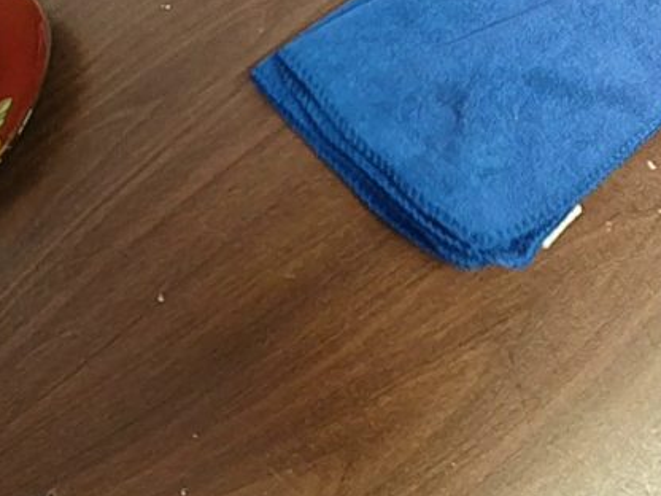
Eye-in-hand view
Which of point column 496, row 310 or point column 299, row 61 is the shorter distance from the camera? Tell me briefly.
Closer: point column 496, row 310
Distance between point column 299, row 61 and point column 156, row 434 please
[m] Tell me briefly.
Around 0.182 m.
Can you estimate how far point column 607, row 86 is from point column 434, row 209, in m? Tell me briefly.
Close to 0.107 m.
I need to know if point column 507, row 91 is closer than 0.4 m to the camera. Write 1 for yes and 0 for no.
1
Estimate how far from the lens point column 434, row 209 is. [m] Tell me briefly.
It's 0.213 m away.
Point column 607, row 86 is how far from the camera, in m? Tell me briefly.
0.221 m.
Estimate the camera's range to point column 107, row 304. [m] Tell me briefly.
About 0.230 m from the camera.
